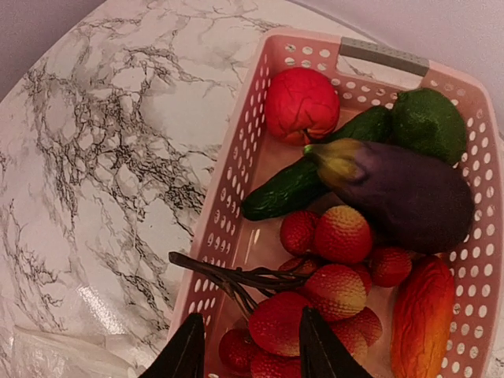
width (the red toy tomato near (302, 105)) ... 2.4 inches
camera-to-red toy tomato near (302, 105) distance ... 7.7 inches
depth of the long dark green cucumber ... 7.9 inches
